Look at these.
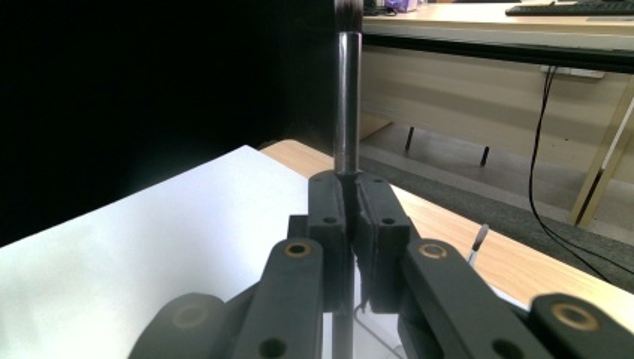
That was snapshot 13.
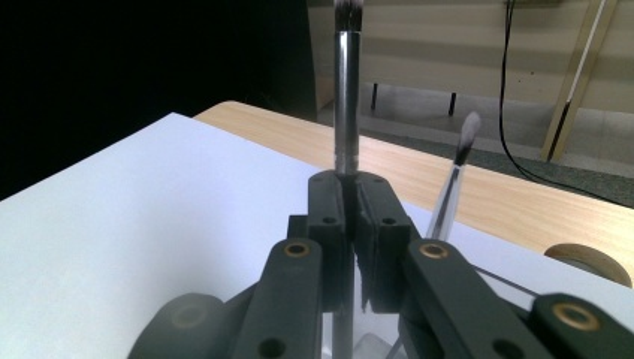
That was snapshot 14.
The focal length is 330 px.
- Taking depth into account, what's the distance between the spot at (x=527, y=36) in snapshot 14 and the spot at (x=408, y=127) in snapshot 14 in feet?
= 2.2
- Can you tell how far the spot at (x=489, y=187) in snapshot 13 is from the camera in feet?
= 5.2
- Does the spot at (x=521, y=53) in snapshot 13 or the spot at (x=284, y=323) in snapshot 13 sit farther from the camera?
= spot at (x=521, y=53) in snapshot 13
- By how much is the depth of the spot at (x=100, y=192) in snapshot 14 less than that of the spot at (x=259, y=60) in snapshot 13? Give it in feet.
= 3.2
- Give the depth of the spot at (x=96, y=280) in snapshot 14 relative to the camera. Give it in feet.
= 0.9
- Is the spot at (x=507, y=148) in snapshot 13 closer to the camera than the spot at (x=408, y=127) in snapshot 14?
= yes
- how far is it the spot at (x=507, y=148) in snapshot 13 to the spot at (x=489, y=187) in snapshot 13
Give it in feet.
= 1.0
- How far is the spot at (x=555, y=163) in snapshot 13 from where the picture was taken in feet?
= 4.1
